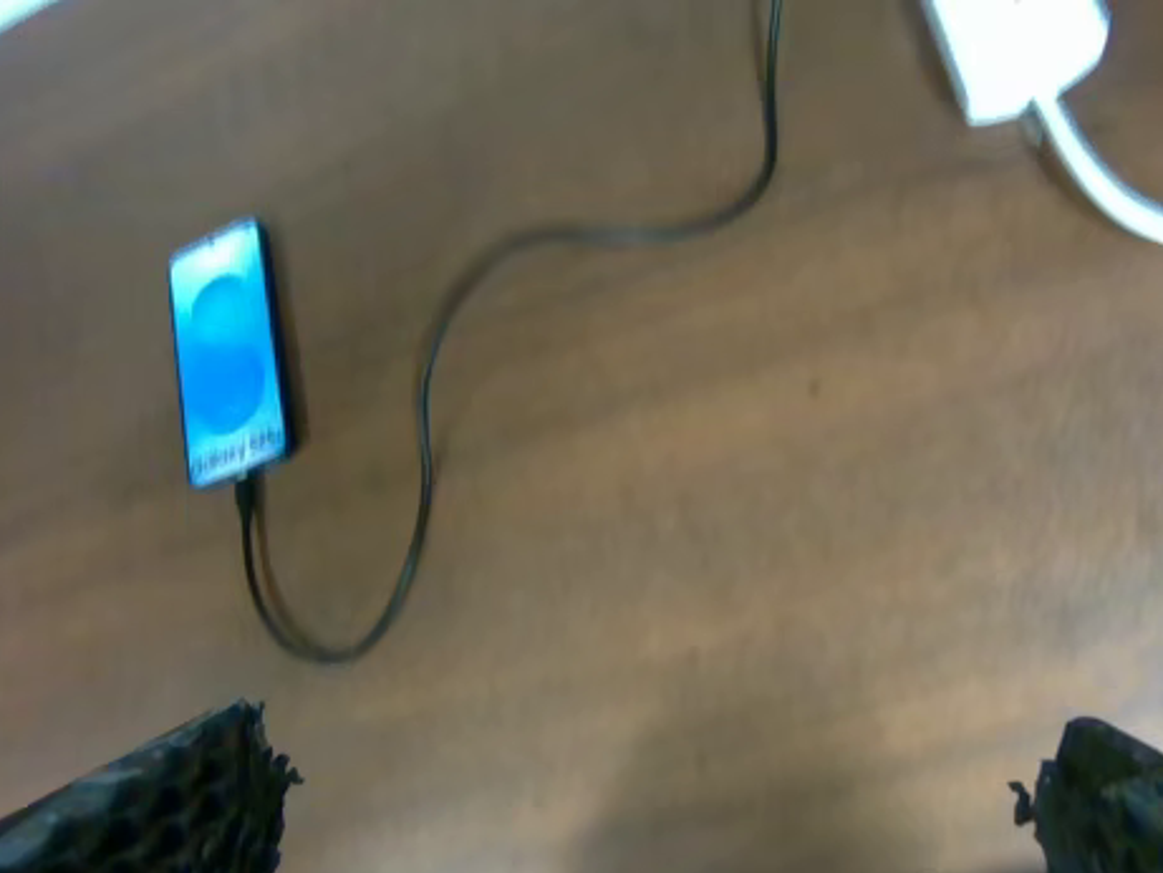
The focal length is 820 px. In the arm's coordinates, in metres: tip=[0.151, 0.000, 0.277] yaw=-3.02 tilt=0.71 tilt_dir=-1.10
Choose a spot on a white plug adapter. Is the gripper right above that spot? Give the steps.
White plug adapter: at (1022, 46)
Spot straight below the gripper: (851, 675)
Offset right in the picture ≈ 0.091 m
Offset up in the picture ≈ 0.281 m
Picture right, in the arm's axes = (cos(yaw), sin(yaw)) = (cos(-3.02), sin(-3.02)) = (-0.993, -0.121)
Picture up, in the arm's axes = (-sin(yaw), cos(yaw)) = (0.121, -0.993)
Move = offset right × picture right + offset up × picture up = 0.091 × (-0.993, -0.121) + 0.281 × (0.121, -0.993) = (-0.056, -0.290) m
Goal = tip + move = (0.151, 0.000) + (-0.056, -0.290) = (0.095, -0.290) m
Length of the move = √((-0.056)² + (-0.290)²) = 0.295 m
Lined up (within 0.02 m)? 0.295 ≥ 0.02, so no
